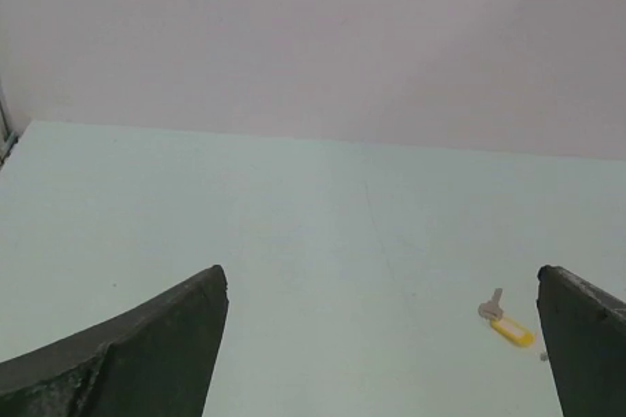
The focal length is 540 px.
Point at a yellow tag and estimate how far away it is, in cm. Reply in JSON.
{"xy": [505, 325], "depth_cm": 55.7}
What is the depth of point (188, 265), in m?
0.536
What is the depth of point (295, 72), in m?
0.693
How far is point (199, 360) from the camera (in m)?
0.128
